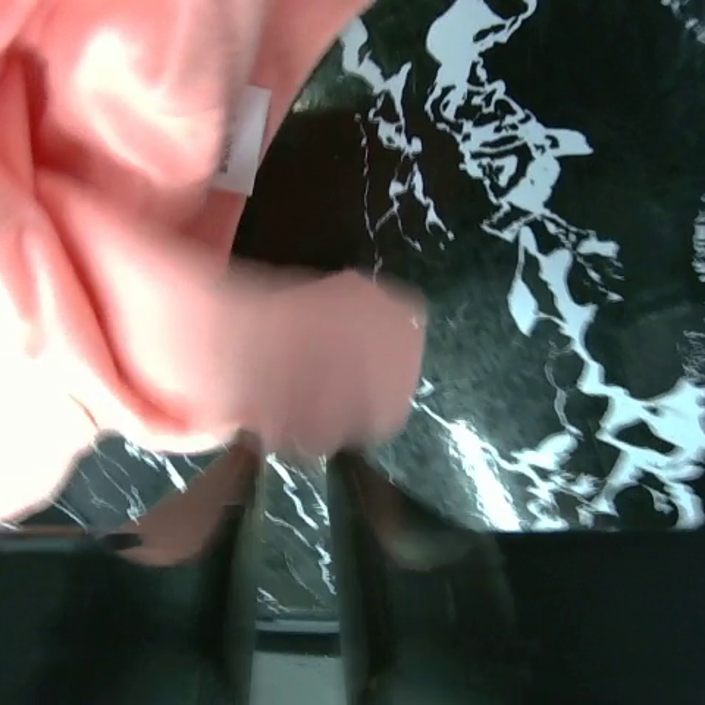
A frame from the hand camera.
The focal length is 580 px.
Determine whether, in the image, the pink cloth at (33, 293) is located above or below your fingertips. above
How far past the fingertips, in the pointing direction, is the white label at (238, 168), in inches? about 1.8 inches
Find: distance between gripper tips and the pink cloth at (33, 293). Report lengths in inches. about 2.8 inches
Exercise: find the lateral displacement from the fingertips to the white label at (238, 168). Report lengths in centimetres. left by 1.4 centimetres
